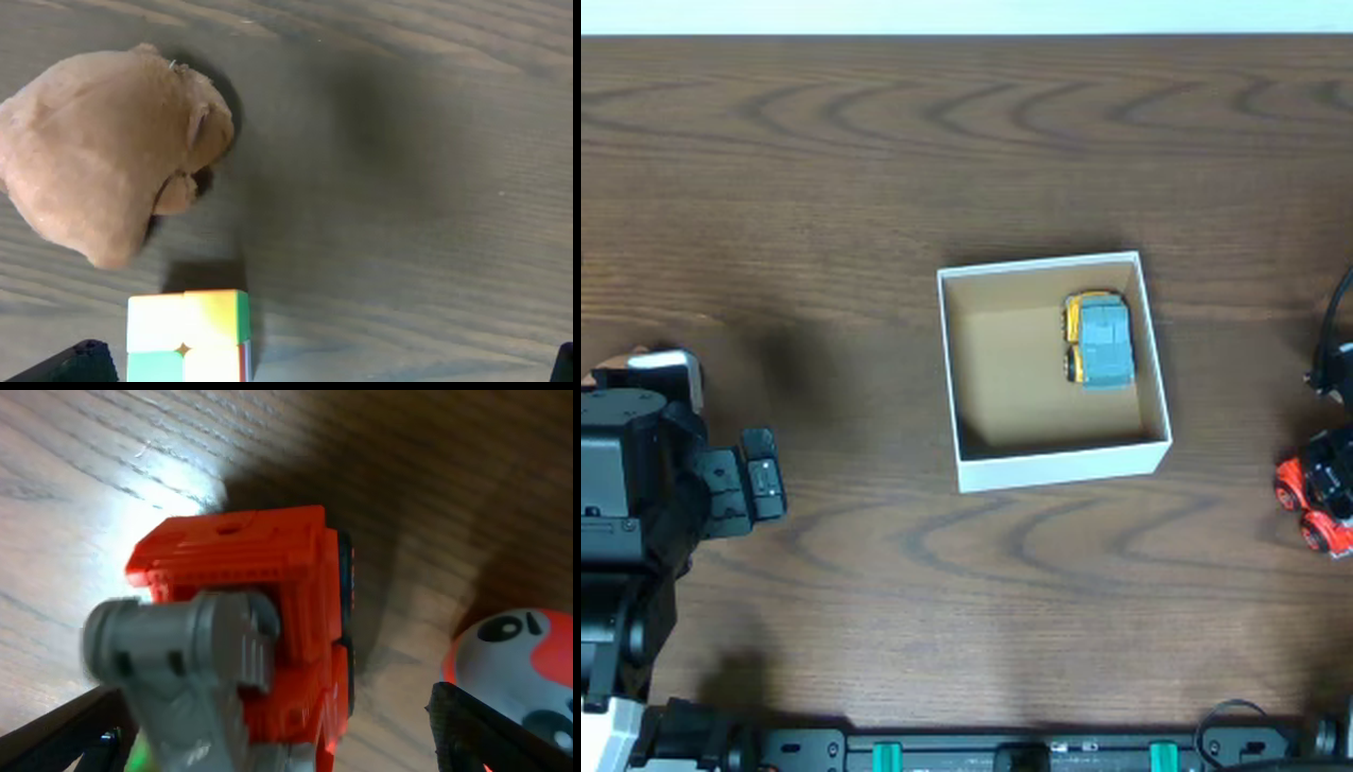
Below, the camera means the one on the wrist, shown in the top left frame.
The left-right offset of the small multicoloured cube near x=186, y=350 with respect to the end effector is 61mm left.
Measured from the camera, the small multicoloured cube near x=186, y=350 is 206mm away.
